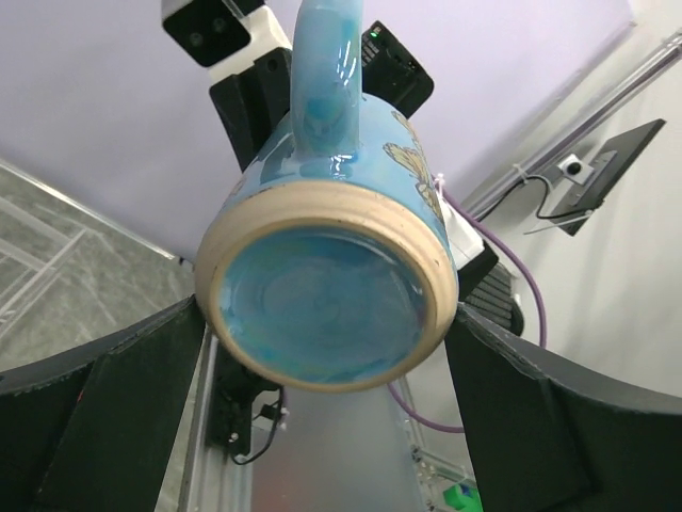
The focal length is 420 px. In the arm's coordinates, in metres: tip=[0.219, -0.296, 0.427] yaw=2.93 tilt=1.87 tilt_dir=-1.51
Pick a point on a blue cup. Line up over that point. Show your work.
Blue cup: pixel (325, 272)
Going straight down, the gripper lands at: (322, 308)
Error right in the image ≈ -0.014 m
Error up in the image ≈ -0.015 m (measured in the arm's xy plane; from this camera angle, the point appears above the landing spot)
Image right, in the arm's axes = (cos(yaw), sin(yaw)) = (cos(2.93), sin(2.93)) = (-0.978, 0.210)
Image up, in the arm's axes = (-sin(yaw), cos(yaw)) = (-0.210, -0.978)
Move = error right · image right + error up · image up = -0.014 · (-0.978, 0.210) + (-0.015) · (-0.210, -0.978) = (0.017, 0.012) m
New position = tip + move = (0.219, -0.296) + (0.017, 0.012) = (0.236, -0.284) m
Length of the move = √(0.017² + 0.012²) = 0.021 m
Lined up before moving (within 0.02 m)? 0.021 ≥ 0.02, so no
